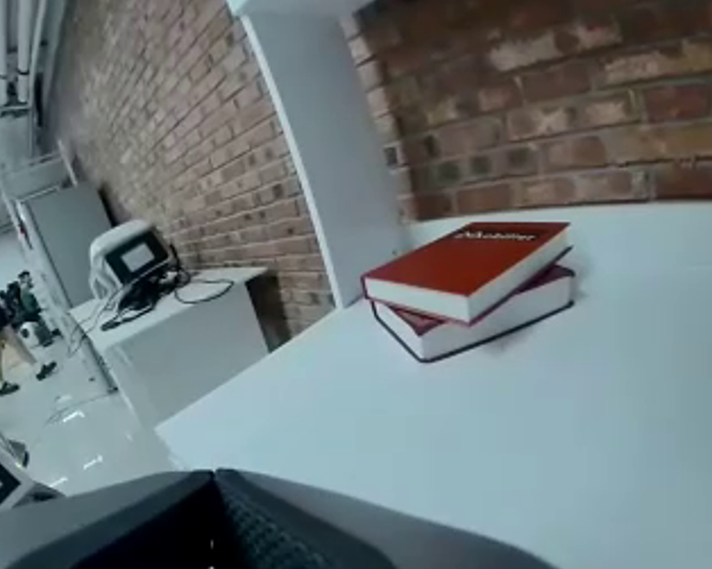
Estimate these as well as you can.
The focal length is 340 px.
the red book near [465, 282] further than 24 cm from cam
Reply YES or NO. YES
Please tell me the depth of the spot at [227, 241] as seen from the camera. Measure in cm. 125.2 cm
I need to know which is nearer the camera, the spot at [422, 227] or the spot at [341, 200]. The spot at [341, 200]
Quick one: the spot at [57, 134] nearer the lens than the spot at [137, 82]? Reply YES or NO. NO
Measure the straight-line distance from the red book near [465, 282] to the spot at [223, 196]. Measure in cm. 100.9 cm
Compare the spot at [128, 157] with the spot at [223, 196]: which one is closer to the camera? The spot at [223, 196]
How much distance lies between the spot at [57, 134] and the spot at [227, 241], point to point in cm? 245.8 cm
